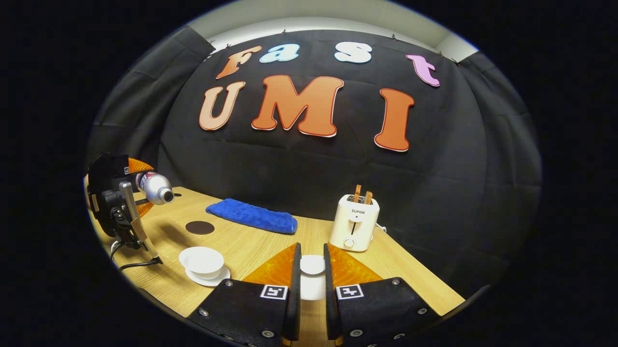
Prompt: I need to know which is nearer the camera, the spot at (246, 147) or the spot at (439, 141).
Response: It looks like the spot at (439, 141) is nearer.

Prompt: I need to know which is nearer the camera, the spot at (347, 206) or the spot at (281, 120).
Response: It looks like the spot at (347, 206) is nearer.

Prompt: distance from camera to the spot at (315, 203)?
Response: Close to 61.2 centimetres.

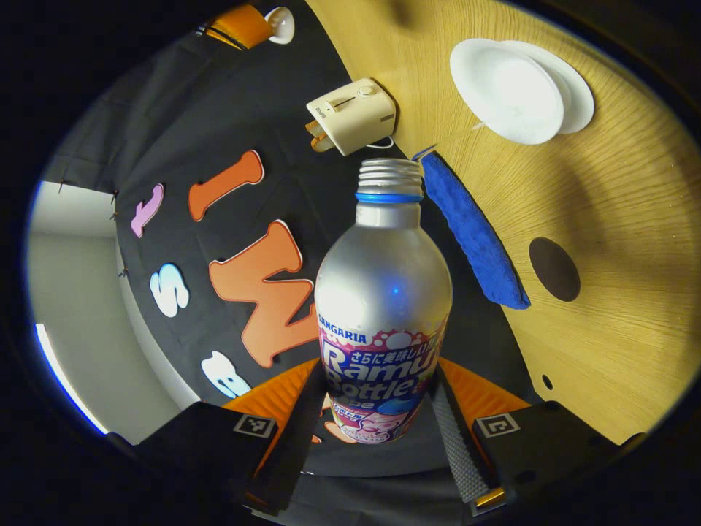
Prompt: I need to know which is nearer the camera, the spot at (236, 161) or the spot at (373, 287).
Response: It looks like the spot at (373, 287) is nearer.

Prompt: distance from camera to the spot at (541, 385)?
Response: Close to 35.1 centimetres.

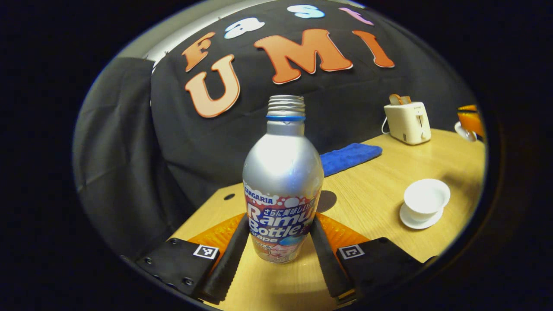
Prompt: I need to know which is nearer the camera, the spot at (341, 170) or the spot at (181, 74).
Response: It looks like the spot at (341, 170) is nearer.

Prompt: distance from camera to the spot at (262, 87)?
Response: Close to 47.3 centimetres.

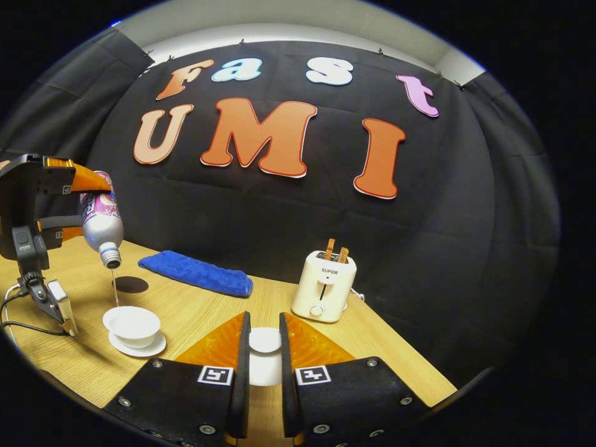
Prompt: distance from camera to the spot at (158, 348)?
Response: Close to 16.3 centimetres.

